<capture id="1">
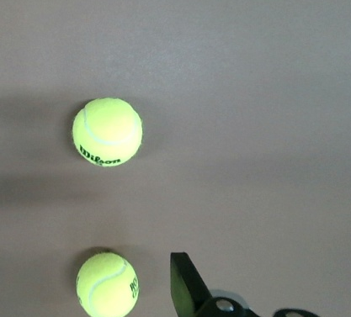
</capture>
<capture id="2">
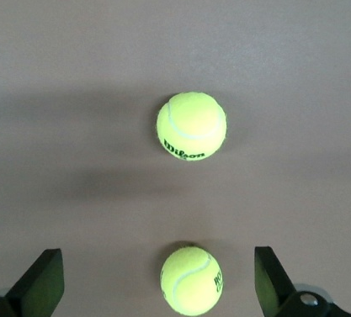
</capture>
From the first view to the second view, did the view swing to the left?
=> yes
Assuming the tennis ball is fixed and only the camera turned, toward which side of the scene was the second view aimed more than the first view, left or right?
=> left
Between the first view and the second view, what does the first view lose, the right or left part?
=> left
